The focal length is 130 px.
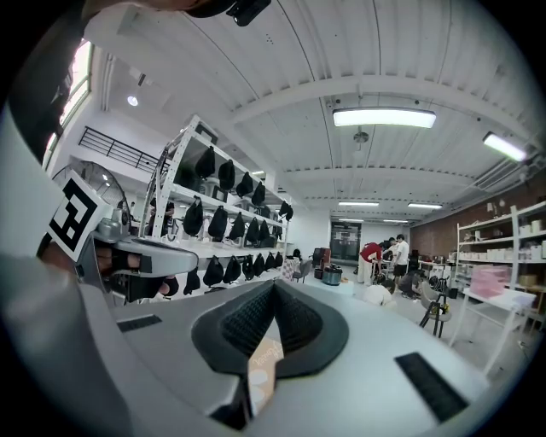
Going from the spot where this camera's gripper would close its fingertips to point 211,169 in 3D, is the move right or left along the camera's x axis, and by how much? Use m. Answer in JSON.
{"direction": "left", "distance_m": 0.480}

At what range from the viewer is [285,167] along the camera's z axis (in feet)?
10.19

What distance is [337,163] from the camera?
8.291 ft

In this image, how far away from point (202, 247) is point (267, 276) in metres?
1.09

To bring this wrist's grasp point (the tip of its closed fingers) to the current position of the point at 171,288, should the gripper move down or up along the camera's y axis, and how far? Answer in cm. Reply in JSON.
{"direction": "down", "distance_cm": 38.9}

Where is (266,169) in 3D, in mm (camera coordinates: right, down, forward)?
(-201, -1026, 2697)

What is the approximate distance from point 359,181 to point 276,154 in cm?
224.1

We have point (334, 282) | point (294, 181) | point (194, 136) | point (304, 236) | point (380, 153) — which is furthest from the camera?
point (304, 236)

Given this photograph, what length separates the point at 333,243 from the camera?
539.5 centimetres

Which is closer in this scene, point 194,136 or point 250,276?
point 194,136

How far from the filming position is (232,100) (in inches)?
53.90

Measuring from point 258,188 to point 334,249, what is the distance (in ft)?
17.02

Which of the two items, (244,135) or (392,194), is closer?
(244,135)

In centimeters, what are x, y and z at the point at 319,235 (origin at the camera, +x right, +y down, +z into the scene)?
(185.7, 83.4, 525.8)

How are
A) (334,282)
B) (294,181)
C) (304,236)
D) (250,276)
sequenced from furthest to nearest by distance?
(304,236) > (294,181) > (334,282) > (250,276)

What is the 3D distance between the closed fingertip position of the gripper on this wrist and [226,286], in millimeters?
1267

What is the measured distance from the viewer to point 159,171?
928 mm

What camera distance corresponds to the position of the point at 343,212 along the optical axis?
5296mm

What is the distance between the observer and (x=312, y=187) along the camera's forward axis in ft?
12.85

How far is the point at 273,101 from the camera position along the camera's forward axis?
1256 mm

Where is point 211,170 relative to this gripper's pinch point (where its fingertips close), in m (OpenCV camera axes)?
(-0.482, -0.402, 0.772)

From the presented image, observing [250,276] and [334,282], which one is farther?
[334,282]

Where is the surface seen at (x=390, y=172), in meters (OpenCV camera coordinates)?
(2.501, -0.953, 2.169)

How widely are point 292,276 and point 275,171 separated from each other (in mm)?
2320

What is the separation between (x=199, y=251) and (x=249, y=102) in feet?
6.32

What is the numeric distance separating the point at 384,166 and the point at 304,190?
2510 mm

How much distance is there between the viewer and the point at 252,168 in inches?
135.52
